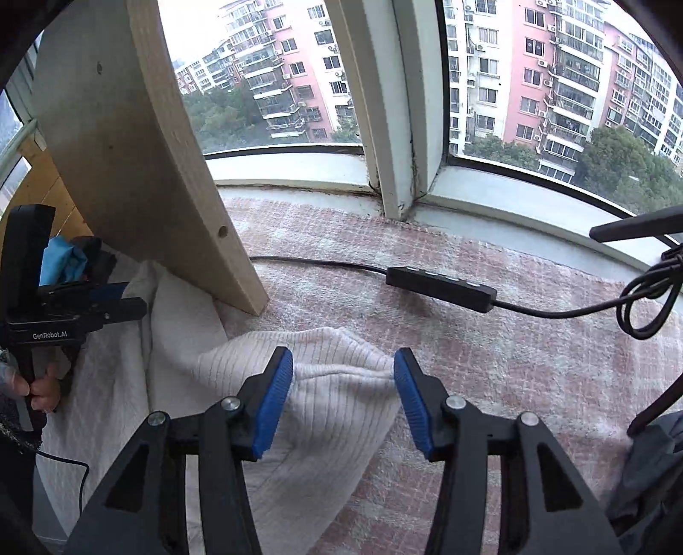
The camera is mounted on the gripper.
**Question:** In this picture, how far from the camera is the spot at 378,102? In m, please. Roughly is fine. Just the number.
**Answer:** 0.13

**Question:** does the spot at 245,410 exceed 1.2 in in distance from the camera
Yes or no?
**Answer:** Yes.

